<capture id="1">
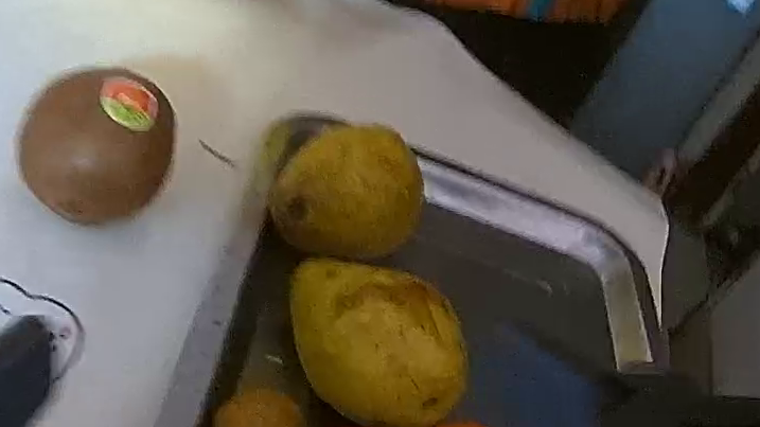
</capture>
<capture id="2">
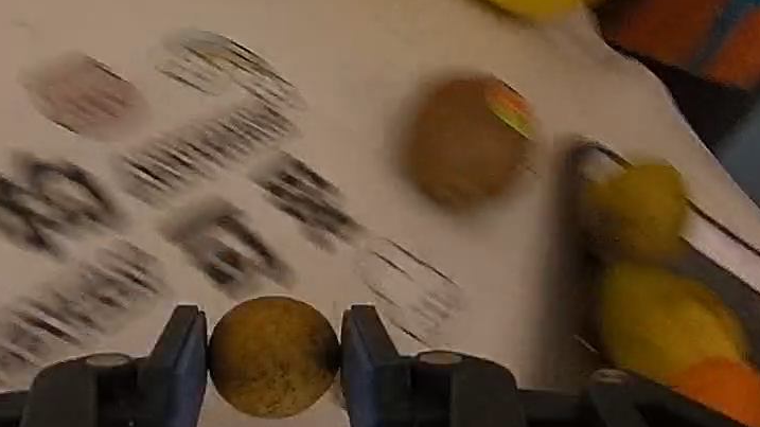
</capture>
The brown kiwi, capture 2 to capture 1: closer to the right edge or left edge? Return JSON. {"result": "left edge"}
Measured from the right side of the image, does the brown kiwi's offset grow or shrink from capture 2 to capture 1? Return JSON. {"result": "grow"}
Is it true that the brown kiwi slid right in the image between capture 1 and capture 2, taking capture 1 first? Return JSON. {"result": "yes"}
